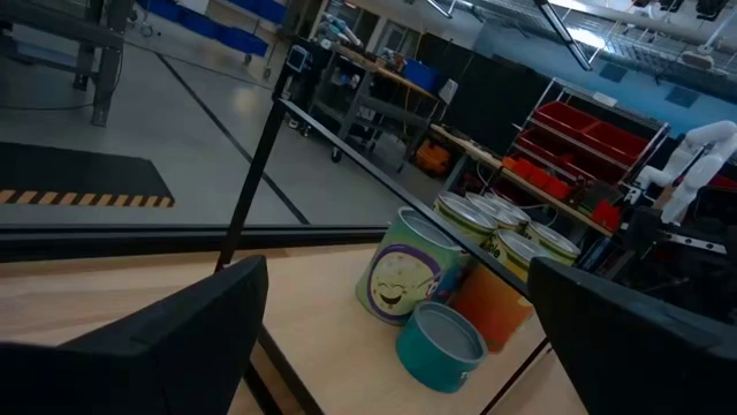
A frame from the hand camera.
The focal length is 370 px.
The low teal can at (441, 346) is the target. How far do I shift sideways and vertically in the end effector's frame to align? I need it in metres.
right by 0.042 m and down by 0.132 m
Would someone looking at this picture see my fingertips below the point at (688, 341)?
no
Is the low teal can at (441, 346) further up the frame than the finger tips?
no
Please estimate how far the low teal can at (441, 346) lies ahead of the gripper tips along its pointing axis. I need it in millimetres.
128 mm
